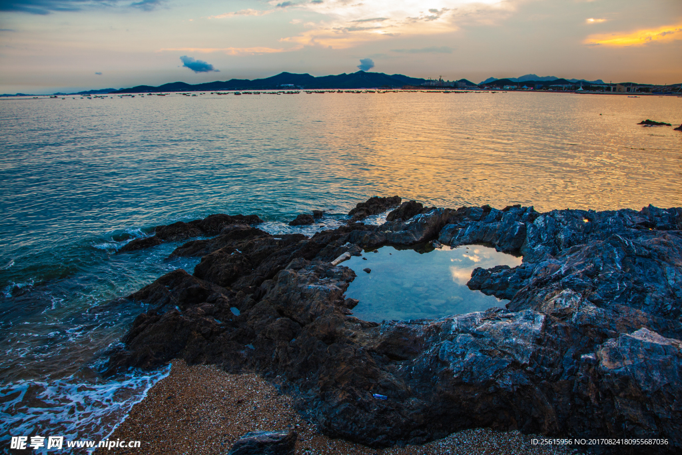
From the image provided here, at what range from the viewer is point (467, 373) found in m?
6.52

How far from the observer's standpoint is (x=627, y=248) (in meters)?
9.73

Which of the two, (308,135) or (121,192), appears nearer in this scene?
(121,192)

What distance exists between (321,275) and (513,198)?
17182 millimetres

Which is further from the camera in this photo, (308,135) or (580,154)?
(308,135)

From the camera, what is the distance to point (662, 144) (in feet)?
140

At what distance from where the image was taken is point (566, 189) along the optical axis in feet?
81.0

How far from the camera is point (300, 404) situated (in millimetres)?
7098

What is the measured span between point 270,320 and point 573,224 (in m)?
12.6

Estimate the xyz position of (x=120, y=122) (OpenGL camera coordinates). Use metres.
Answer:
(-47.29, 22.40, -71.00)

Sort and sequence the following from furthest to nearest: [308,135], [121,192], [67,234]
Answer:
1. [308,135]
2. [121,192]
3. [67,234]

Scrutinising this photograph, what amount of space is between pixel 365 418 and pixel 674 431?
198 inches

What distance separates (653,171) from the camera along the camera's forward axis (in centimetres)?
2942

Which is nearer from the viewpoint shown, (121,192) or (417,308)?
(417,308)

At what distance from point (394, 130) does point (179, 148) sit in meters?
33.4

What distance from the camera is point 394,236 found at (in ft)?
50.4

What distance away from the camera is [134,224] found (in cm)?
1948

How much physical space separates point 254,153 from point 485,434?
38.2 m

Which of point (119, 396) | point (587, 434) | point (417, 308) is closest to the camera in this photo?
point (587, 434)

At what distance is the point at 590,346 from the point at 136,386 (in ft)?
33.5

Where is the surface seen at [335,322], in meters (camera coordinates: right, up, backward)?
(-0.15, -2.45, -8.60)

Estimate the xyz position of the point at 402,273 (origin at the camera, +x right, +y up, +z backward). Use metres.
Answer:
(2.34, -1.75, -12.60)

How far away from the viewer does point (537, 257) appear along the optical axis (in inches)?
500
